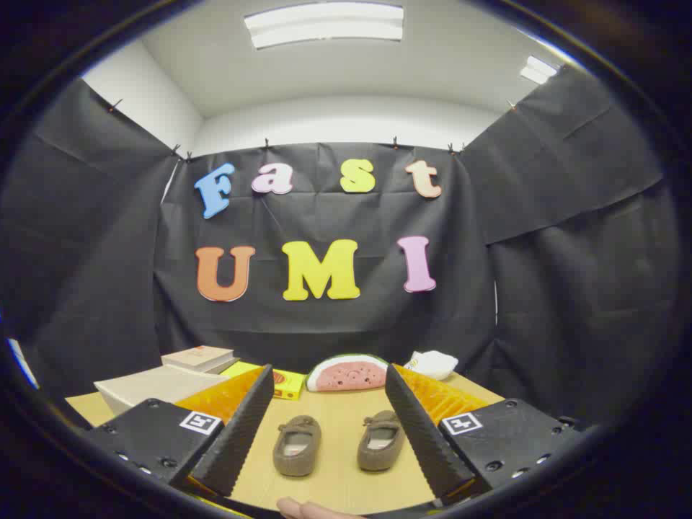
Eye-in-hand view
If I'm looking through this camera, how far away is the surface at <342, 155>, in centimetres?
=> 128.0 cm
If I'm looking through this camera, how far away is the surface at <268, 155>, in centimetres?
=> 127.6 cm
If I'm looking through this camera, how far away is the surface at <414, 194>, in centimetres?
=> 119.8 cm
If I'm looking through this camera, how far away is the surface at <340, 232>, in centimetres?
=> 114.3 cm
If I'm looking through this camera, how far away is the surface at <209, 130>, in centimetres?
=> 157.0 cm
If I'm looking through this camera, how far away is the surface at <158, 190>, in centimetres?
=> 104.1 cm
